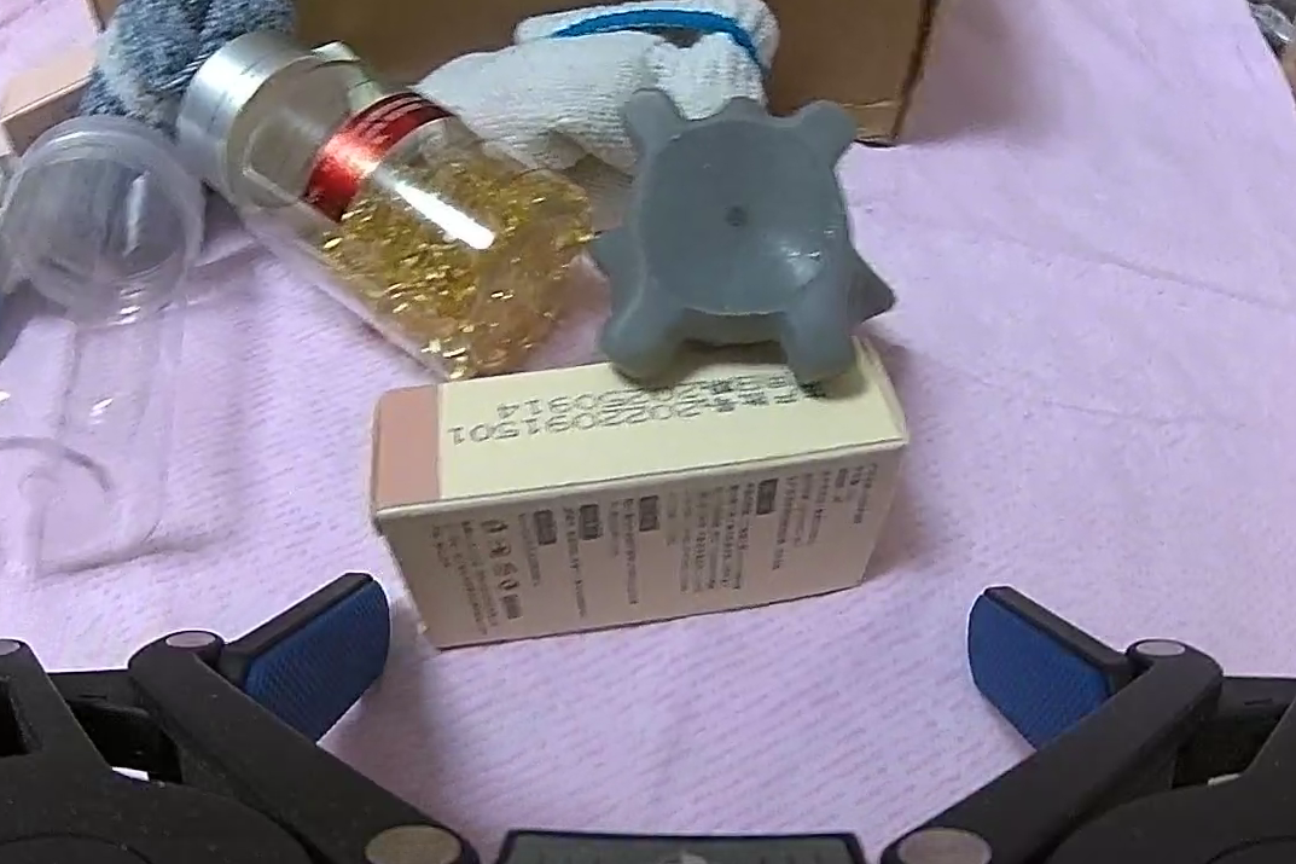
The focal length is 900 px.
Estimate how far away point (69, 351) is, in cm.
19.0
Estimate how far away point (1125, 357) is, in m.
0.196
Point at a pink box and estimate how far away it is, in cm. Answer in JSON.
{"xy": [639, 497], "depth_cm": 12.6}
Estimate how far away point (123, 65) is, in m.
0.175
